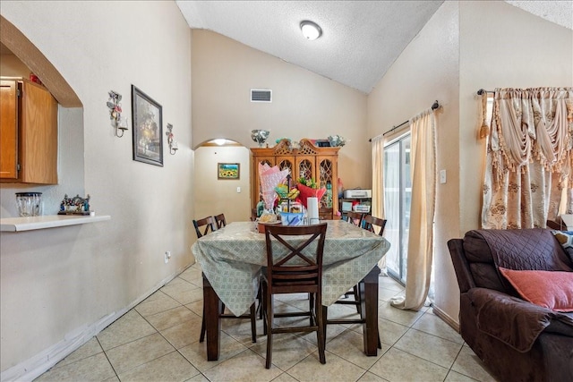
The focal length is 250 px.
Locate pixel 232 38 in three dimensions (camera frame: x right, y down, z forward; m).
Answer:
(-0.92, -2.60, 4.24)

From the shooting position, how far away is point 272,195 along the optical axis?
2.16 meters

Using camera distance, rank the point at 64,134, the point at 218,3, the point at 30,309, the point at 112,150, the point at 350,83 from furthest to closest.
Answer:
the point at 350,83, the point at 218,3, the point at 112,150, the point at 64,134, the point at 30,309

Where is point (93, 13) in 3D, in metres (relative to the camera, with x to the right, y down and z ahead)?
(-1.65, -1.51, 2.13)

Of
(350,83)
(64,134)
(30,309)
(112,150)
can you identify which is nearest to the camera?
(30,309)

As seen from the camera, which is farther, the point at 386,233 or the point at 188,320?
the point at 386,233

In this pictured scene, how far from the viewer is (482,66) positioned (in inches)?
80.0

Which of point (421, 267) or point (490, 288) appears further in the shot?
point (421, 267)

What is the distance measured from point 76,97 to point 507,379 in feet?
11.3

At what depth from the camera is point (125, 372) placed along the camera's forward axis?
1653mm

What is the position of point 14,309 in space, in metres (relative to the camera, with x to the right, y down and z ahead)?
(-1.70, 0.75, 1.56)

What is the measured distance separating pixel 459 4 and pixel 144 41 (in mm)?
3188

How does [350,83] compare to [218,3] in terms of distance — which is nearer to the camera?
[218,3]

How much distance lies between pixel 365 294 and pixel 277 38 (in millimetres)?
3615

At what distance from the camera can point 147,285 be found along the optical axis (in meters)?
2.90

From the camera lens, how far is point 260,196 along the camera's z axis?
3.84m

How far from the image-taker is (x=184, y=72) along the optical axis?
4.04 meters

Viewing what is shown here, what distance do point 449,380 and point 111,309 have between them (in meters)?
2.73

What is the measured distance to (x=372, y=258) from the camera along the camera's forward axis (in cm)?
174

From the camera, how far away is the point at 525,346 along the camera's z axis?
1236 millimetres

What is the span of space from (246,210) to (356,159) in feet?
7.73

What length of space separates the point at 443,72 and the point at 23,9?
122 inches

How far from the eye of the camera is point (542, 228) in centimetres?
191
